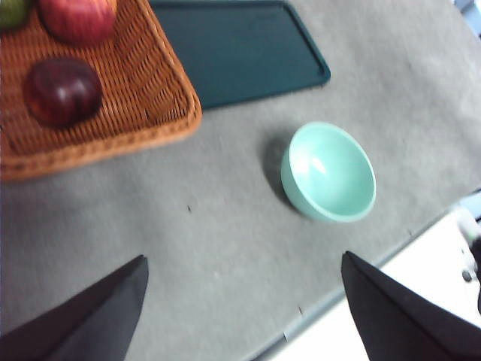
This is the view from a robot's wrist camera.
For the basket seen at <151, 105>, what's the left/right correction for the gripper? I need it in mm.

Left: 102 millimeters

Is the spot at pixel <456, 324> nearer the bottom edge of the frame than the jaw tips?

Yes

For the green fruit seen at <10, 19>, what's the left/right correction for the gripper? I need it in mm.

Left: 213 millimeters

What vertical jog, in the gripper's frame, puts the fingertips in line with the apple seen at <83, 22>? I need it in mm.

Up: 97 millimeters

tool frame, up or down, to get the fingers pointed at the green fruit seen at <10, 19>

Up

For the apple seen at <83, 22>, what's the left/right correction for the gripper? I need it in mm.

Left: 151 millimeters

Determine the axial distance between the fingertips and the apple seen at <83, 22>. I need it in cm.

24.2 centimeters

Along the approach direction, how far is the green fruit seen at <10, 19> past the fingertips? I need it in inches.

9.1 inches

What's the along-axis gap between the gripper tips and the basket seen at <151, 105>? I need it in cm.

26.6 centimeters

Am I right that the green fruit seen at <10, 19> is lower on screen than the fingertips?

No

